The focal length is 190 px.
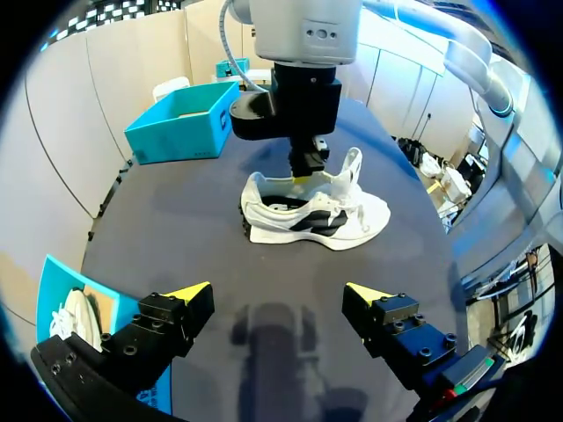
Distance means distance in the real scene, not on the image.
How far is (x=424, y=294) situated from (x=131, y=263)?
2.020 ft

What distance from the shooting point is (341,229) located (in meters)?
0.31

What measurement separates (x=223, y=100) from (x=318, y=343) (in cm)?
62.2

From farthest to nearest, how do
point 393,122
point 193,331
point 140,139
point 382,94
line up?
point 393,122 > point 382,94 > point 140,139 > point 193,331

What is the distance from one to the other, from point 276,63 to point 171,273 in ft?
1.17

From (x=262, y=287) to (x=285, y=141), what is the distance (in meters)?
0.43

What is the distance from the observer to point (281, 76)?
0.14m

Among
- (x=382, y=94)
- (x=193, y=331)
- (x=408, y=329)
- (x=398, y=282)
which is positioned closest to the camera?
(x=408, y=329)

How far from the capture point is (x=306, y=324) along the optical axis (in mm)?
256

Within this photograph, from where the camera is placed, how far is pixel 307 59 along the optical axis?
0.10 meters

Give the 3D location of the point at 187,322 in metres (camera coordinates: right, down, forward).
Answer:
(-0.044, 0.051, 0.071)

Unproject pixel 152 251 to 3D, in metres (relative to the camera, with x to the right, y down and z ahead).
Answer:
(-0.261, 0.073, 0.313)

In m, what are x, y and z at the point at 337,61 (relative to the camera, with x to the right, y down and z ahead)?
(0.046, -0.123, 0.106)

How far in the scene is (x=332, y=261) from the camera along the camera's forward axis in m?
0.32

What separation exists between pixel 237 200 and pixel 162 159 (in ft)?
1.02

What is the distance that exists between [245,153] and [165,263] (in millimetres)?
355

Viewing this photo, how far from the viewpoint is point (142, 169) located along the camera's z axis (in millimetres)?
466

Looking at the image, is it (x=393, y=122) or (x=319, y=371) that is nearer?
(x=319, y=371)

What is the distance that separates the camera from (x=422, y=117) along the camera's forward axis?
1622mm

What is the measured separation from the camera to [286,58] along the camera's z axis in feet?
0.35

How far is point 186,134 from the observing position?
1.351ft

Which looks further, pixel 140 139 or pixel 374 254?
pixel 140 139

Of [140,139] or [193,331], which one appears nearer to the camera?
[193,331]
